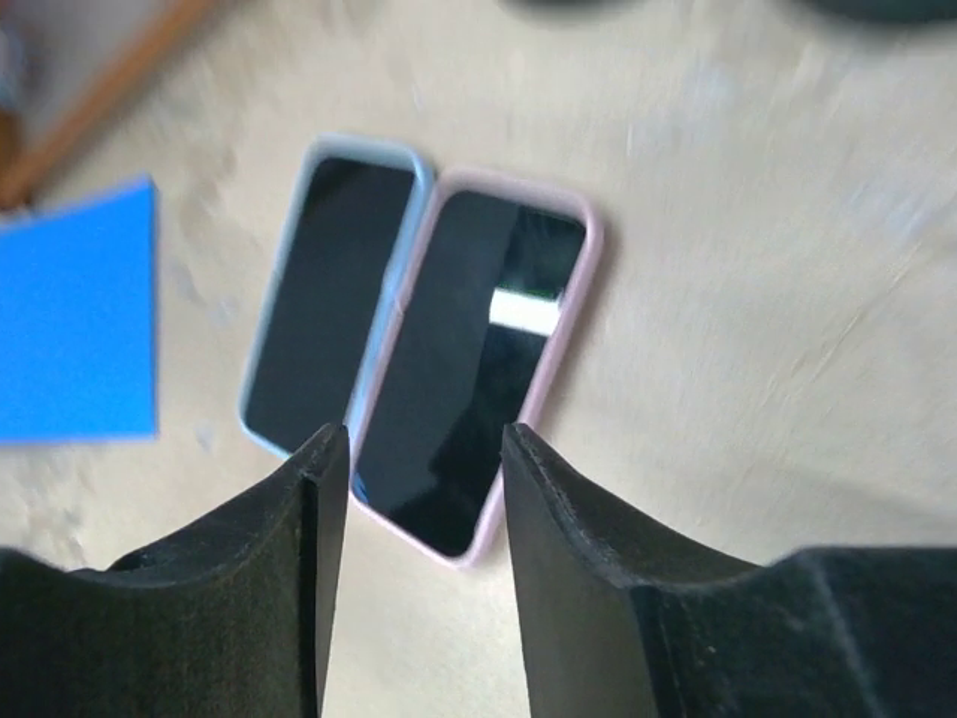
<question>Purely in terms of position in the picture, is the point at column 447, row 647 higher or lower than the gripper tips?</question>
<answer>Lower.</answer>
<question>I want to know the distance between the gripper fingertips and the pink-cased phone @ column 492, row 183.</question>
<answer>143 mm.</answer>
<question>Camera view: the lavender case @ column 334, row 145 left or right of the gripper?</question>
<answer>Left.</answer>
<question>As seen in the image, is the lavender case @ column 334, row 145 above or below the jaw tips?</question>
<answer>Above.</answer>
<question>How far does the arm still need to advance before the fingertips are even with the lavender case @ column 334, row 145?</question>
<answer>193 mm.</answer>
